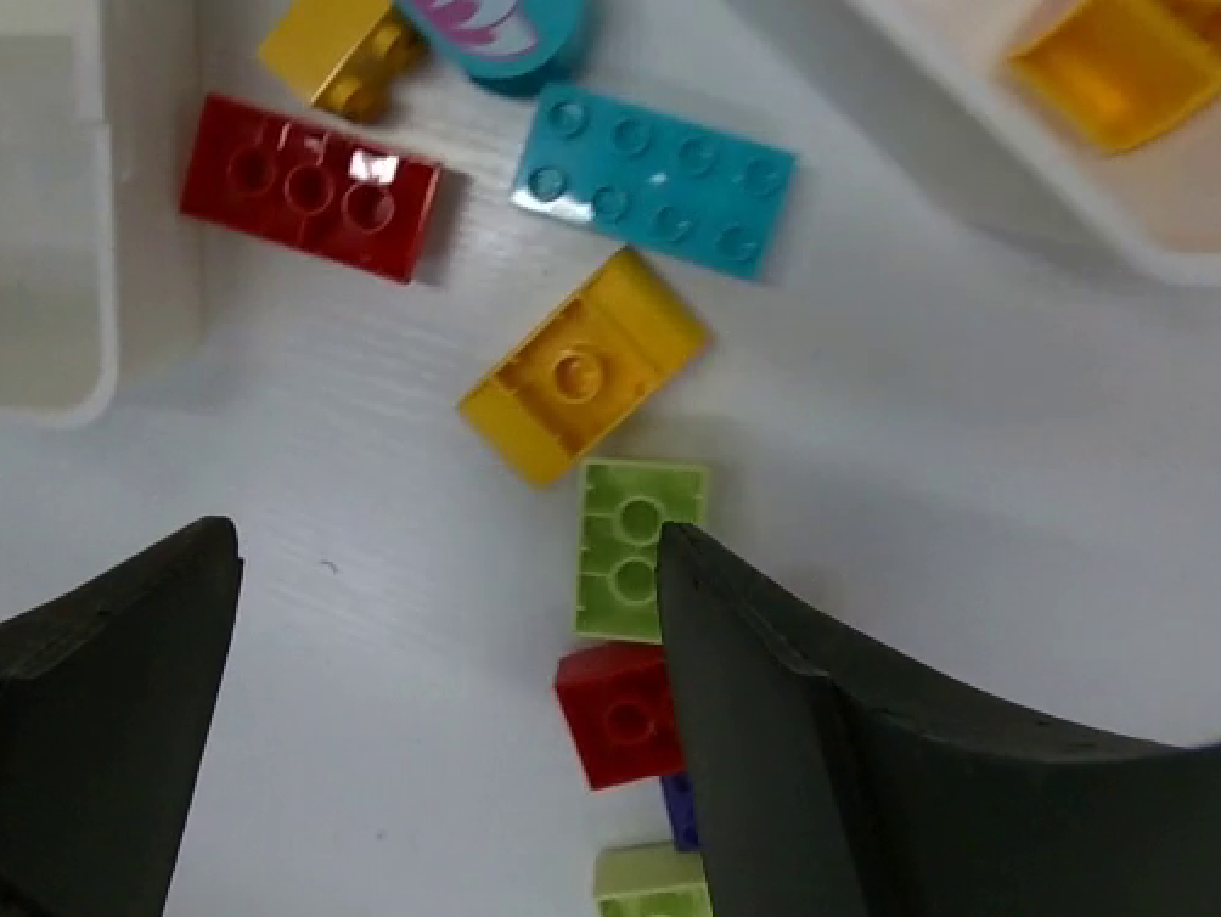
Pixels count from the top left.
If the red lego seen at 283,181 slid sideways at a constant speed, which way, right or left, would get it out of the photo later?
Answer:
right
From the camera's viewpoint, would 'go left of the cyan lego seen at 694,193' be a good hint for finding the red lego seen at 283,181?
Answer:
yes
